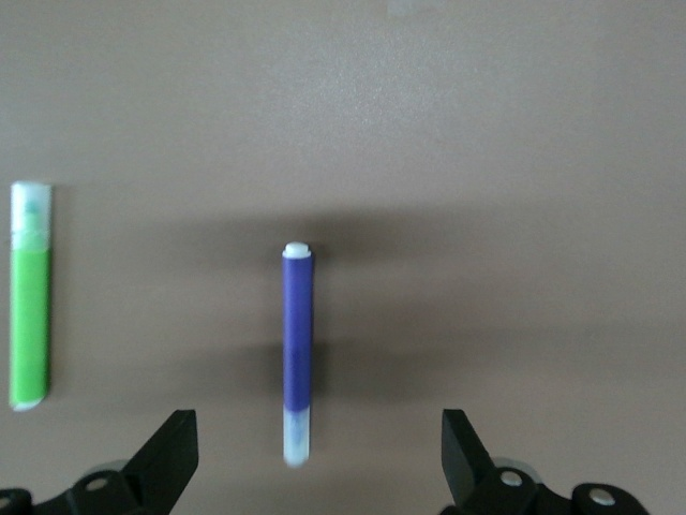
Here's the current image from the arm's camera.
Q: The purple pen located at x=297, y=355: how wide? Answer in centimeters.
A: 1.6 centimeters
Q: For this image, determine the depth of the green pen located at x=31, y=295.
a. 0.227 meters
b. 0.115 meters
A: a
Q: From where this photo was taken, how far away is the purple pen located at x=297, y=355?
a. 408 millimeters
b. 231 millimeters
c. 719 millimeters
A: b
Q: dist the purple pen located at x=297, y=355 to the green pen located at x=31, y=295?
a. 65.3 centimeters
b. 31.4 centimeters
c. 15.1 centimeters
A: c
